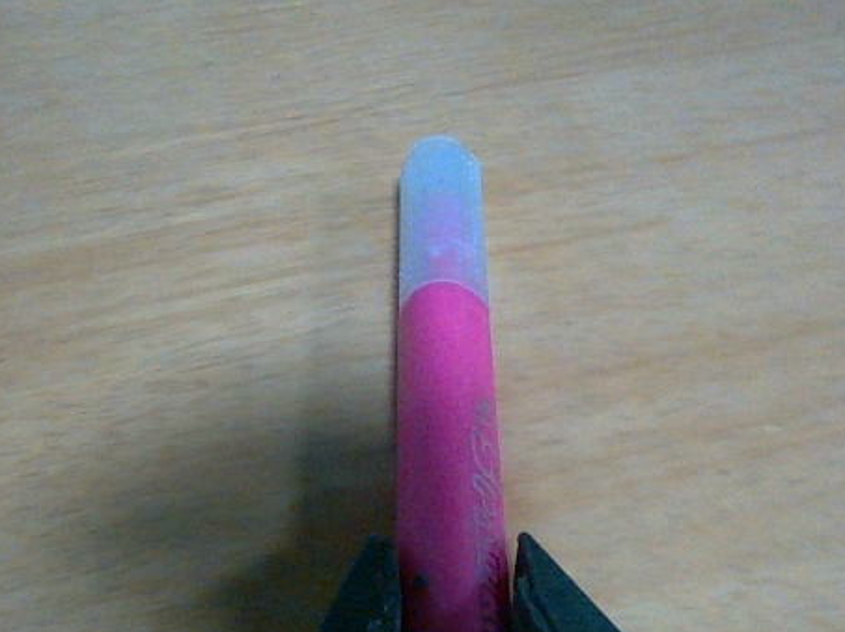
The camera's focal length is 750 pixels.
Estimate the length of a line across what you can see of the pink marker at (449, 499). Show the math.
Actual size ≈ 1.4 cm
Edges: (397, 503), (500, 497)
Size in pixels = √((500 − 397)² + (503 − 497)²) = 103 px
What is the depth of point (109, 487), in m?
0.12
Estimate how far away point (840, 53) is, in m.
0.18
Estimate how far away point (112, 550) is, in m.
0.12
